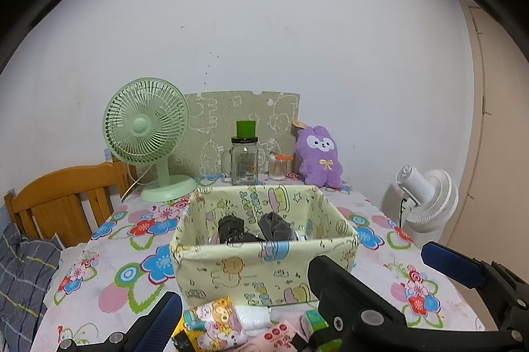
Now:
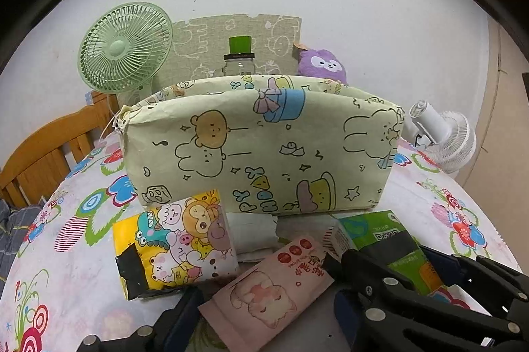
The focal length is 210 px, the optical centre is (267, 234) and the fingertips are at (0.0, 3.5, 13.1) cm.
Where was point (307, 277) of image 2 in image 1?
[280, 348]
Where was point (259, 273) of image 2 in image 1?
[252, 345]
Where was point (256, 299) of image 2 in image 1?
out of view
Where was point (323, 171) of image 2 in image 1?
[300, 283]
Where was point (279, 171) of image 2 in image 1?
[273, 284]
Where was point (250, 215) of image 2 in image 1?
[254, 308]
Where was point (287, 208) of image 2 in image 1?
[278, 302]
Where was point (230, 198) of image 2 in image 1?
[242, 298]
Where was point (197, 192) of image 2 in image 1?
[220, 296]
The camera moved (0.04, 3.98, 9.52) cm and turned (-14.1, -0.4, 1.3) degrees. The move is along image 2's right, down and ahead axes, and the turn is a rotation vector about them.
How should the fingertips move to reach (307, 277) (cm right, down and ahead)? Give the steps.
In image 1: (280, 348)
Lens distortion: too large to triangulate
Depth ≈ 12.1 cm
Right of the camera ≈ 2.4 cm
Down from the camera ≈ 2.6 cm
From the fingertips = (right, down, depth) - fingertips = (2.4, 2.6, 12.1) - (0.0, 3.5, 13.1) = (2.4, -0.9, -1.0) cm
Between the fingers? maybe
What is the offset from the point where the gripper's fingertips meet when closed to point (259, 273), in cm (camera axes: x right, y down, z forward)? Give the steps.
In image 1: (252, 345)
Lens distortion: too large to triangulate
Depth ≈ 12.0 cm
Right of the camera = (x - centre x) · depth / focal length = (259 - 267) · 12.0 / 210 = -0.5 cm
Down from the camera = (y - centre y) · depth / focal length = (273 - 234) · 12.0 / 210 = 2.2 cm
From the fingertips = (right, down, depth) - fingertips = (-0.5, 2.2, 12.0) - (0.0, 3.5, 13.1) = (-0.5, -1.3, -1.1) cm
Between the fingers? maybe
